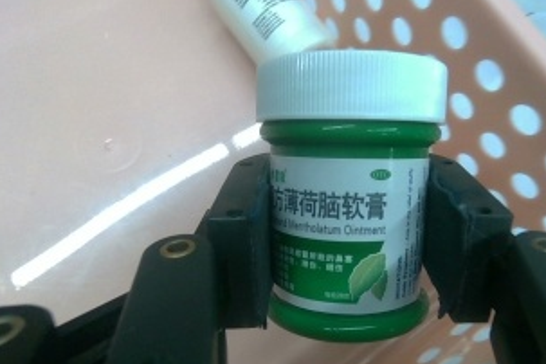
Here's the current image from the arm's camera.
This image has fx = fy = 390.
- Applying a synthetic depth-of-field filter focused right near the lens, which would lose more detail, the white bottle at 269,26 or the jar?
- The white bottle
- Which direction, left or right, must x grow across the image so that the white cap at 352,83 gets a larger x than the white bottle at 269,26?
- Right
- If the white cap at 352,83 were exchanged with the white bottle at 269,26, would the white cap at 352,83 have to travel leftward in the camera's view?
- Yes
